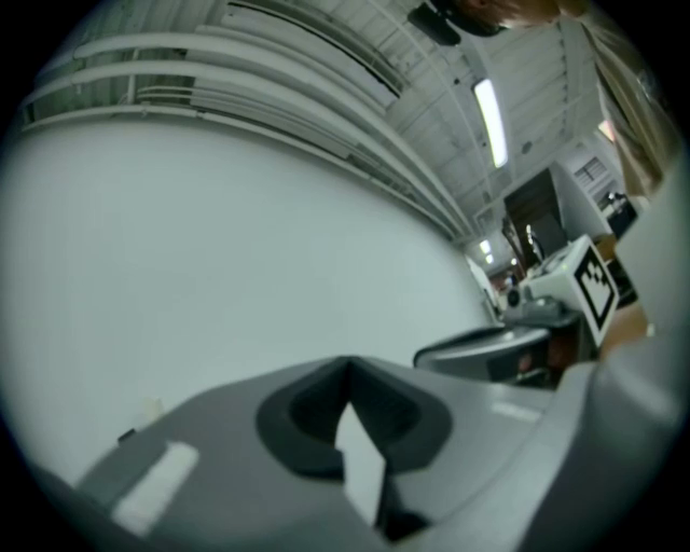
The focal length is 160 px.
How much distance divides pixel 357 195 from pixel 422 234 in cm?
99.1

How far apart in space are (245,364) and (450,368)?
0.445 meters

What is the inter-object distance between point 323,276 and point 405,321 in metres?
0.508

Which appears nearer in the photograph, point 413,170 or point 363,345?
point 363,345

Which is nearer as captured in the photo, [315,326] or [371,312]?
[315,326]

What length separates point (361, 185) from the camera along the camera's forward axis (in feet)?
4.369

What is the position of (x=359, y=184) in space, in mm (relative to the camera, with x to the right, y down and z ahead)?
(117, -825, 1310)

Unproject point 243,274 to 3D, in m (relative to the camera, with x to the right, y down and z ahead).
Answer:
(-0.313, -0.012, 0.444)

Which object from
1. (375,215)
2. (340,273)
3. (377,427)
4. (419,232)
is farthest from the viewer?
(419,232)

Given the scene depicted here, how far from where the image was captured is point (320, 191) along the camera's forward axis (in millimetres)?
895

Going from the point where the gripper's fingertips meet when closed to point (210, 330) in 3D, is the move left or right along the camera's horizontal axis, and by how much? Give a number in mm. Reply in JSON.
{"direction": "left", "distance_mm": 350}

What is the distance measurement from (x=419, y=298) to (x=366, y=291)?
50.1cm

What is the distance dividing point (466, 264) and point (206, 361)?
389.8 centimetres

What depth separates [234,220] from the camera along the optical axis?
493 mm

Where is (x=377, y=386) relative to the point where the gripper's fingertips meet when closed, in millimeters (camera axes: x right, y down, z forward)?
(9, 5, -33)

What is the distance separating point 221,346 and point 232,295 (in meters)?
0.141

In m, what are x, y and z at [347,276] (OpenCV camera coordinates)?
(0.006, -0.008, 0.711)

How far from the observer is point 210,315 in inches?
13.56

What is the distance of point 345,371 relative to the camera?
102 mm

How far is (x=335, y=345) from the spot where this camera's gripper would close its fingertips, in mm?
454

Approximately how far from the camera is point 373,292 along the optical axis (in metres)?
0.767

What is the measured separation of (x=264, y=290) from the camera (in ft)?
1.527

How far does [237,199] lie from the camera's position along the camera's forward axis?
1.747ft

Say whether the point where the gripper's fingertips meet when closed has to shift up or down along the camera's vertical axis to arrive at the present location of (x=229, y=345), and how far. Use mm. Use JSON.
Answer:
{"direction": "down", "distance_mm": 118}

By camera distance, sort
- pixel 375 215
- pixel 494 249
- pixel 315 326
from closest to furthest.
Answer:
pixel 315 326, pixel 375 215, pixel 494 249

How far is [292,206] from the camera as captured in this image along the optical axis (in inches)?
27.56

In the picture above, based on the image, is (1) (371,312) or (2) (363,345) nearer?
(2) (363,345)
